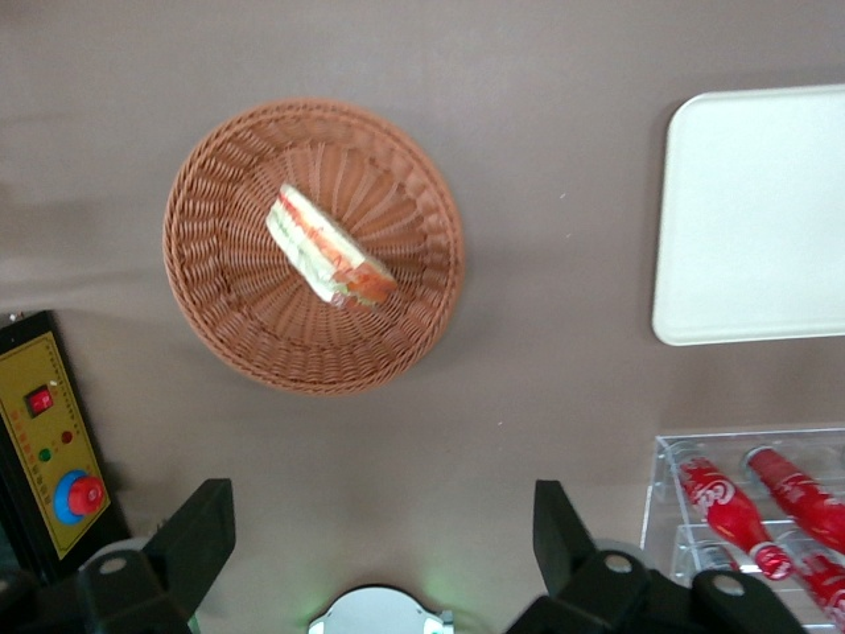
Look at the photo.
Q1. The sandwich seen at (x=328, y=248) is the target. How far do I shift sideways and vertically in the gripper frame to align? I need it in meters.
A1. Left: 0.071 meters; up: 0.069 meters.

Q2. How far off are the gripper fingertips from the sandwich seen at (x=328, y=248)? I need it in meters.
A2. 0.314 meters.

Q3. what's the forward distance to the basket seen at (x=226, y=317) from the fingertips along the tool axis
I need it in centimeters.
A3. 38.6 centimeters.

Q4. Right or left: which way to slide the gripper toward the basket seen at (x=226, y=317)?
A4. Left.

